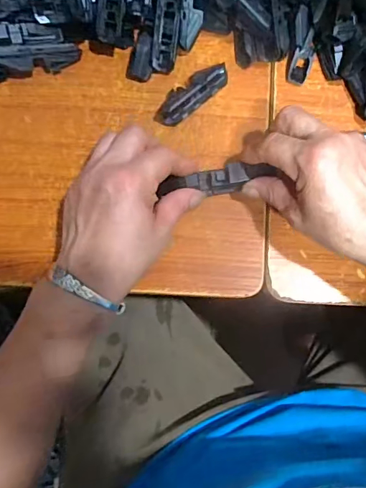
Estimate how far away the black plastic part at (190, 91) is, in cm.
37.6
